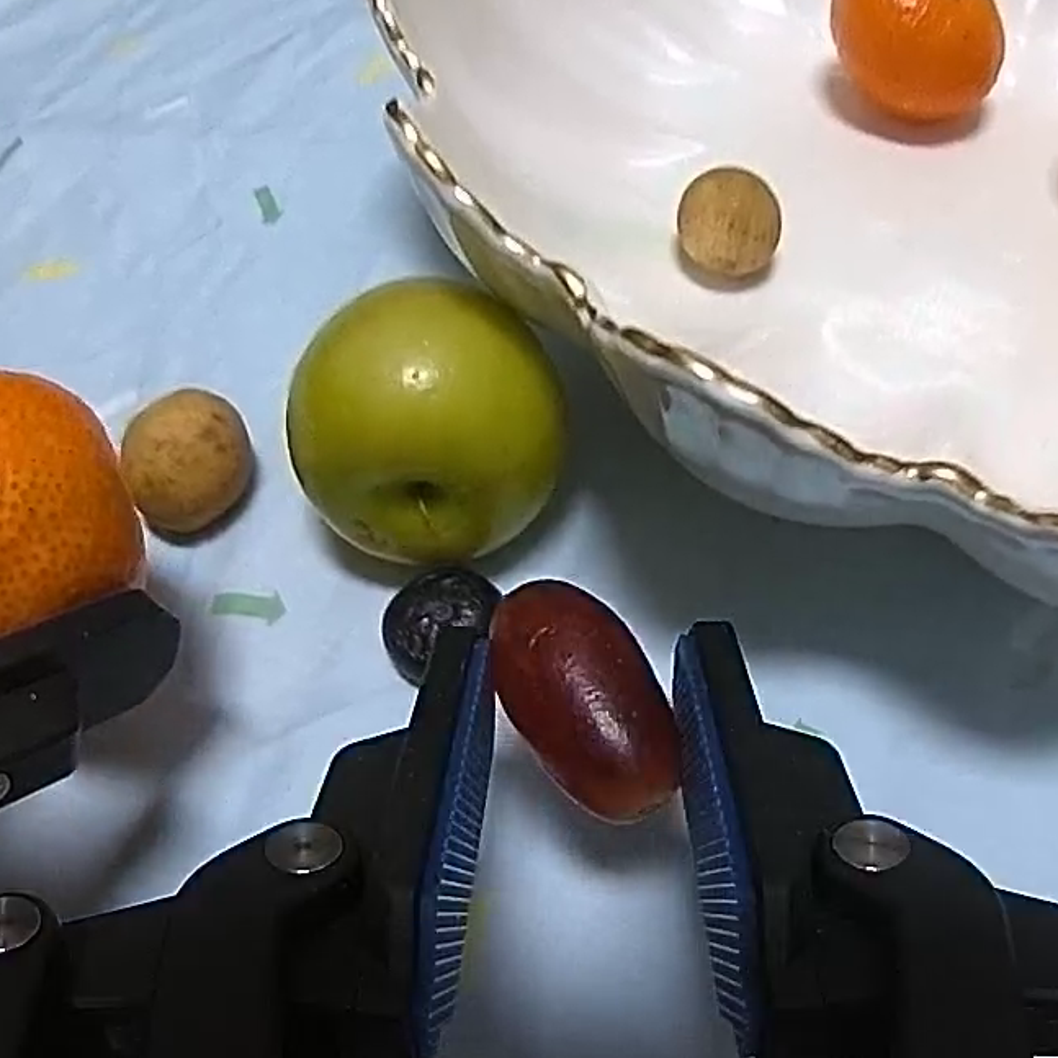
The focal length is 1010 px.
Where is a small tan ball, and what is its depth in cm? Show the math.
Pixel: (726, 224)
Edges: (729, 167), (729, 286)
Size in the image = 286 - 167 = 119 px
Physical size ≈ 2.5 cm
Distance from the camera = focal length · physical size / size in the image = 1010 · 2.5 / 119 = 21.2 cm
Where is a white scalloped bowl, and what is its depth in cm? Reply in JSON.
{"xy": [551, 53], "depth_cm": 23.6}
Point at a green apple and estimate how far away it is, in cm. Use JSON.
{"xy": [424, 417], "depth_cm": 15.3}
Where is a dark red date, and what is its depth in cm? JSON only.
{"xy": [584, 699], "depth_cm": 11.4}
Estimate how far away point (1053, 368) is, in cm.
19.3
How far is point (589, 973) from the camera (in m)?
0.13
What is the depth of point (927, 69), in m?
0.23
